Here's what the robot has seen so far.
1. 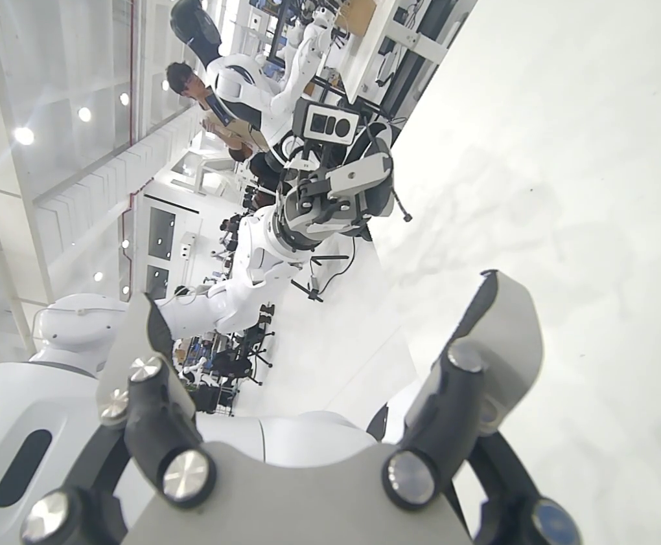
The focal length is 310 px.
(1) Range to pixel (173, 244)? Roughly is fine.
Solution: ~5.5 m.
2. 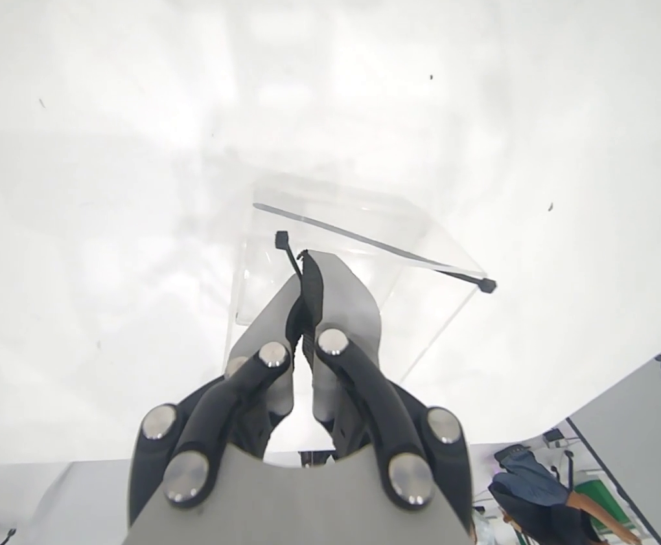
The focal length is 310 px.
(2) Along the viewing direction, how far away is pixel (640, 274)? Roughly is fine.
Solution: ~0.2 m.
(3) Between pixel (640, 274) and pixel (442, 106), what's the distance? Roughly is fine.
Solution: ~0.2 m.
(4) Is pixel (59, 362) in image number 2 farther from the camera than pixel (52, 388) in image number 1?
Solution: No.
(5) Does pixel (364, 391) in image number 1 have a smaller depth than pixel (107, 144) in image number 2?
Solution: No.
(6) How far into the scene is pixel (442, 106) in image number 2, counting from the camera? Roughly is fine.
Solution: ~0.1 m.
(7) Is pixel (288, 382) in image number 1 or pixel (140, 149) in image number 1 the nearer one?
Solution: Pixel (288, 382) in image number 1.
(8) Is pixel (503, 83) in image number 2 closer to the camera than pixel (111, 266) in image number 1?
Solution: Yes.
